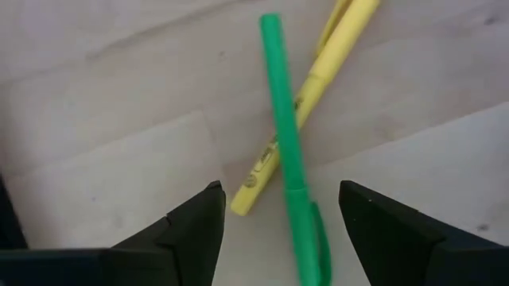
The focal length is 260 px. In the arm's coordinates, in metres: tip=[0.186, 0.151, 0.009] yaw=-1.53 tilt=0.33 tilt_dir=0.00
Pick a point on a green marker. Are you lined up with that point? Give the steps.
Green marker: pixel (312, 250)
Spot straight below the gripper: (279, 188)
Error right in the image ≈ 0.015 m
Error up in the image ≈ -0.029 m
Image right, in the arm's axes = (cos(yaw), sin(yaw)) = (cos(-1.53), sin(-1.53)) = (0.041, -0.999)
Image up, in the arm's axes = (-sin(yaw), cos(yaw)) = (0.999, 0.041)
Move = error right × image right + error up × image up = 0.015 × (0.041, -0.999) + (-0.029) × (0.999, 0.041) = (-0.028, -0.016) m
Goal = tip + move = (0.186, 0.151) + (-0.028, -0.016) = (0.158, 0.135) m
Length of the move = √((-0.028)² + (-0.016)²) = 0.032 m
Lined up (within 0.02 m)? 0.032 ≥ 0.02, so no
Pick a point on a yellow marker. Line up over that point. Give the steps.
Yellow marker: pixel (336, 43)
Spot straight below the gripper: (279, 188)
Error right in the image ≈ 0.027 m
Error up in the image ≈ 0.067 m
Image right, in the arm's axes = (cos(yaw), sin(yaw)) = (cos(-1.53), sin(-1.53)) = (0.041, -0.999)
Image up, in the arm's axes = (-sin(yaw), cos(yaw)) = (0.999, 0.041)
Move = error right × image right + error up × image up = 0.027 × (0.041, -0.999) + 0.067 × (0.999, 0.041) = (0.068, -0.024) m
Goal = tip + move = (0.186, 0.151) + (0.068, -0.024) = (0.254, 0.127) m
Length of the move = √(0.068² + (-0.024)²) = 0.072 m
Lined up before the move (within 0.02 m)? 0.072 ≥ 0.02, so no
